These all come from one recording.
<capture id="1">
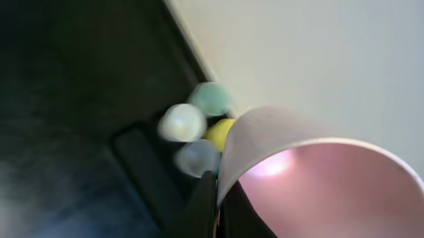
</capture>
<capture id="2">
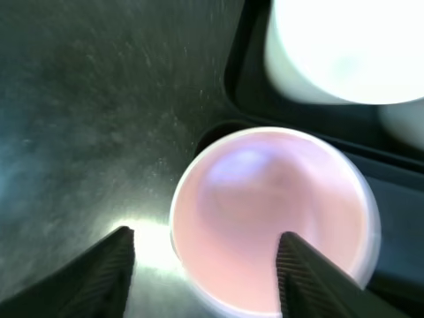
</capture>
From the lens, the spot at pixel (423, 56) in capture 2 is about 4.6 in away.
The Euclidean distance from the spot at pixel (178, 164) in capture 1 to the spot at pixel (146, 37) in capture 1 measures 11.7 in.
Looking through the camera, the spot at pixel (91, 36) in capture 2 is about 7.7 in away.
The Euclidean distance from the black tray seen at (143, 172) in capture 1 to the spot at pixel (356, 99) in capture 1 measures 15.1 in.
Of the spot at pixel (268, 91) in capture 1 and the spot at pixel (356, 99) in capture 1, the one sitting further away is the spot at pixel (268, 91) in capture 1.
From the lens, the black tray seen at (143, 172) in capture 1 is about 16.7 in away.
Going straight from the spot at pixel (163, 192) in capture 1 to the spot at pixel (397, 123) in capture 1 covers 15.8 in.
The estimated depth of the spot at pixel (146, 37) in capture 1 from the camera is 19.3 in.
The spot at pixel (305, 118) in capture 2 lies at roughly 8.0 in from the camera.
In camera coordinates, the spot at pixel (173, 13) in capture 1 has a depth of 20.9 in.
